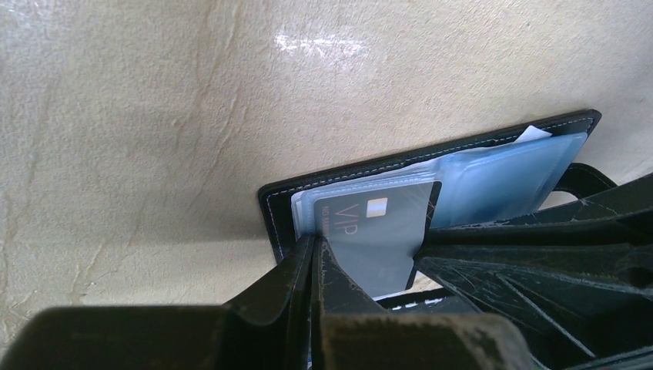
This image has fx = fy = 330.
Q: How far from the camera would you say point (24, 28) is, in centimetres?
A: about 6.9 centimetres
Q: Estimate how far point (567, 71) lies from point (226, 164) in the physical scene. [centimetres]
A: about 13.7 centimetres
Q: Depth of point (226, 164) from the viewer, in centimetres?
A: about 11.0 centimetres
